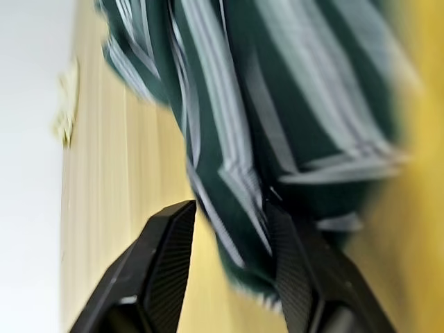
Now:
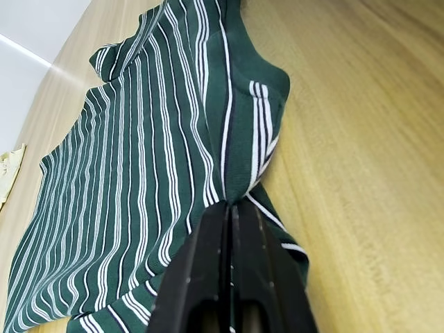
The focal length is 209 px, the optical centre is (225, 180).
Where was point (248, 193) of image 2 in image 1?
moved
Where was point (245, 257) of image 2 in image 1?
on the gripper
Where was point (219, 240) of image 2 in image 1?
on the gripper
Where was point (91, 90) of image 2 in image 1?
out of view
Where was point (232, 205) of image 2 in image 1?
on the gripper
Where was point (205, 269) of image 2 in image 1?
on the gripper
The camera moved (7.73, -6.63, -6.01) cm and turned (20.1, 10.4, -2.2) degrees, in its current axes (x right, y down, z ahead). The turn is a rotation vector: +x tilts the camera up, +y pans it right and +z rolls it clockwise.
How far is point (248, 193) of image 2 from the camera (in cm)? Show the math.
Same point in image 1: it moved, so can't triangulate
Estimated depth ≈ 10.1 cm
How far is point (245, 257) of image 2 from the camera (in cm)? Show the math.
Same point in image 1: it moves with the camera, so can't triangulate
Estimated depth ≈ 6.2 cm
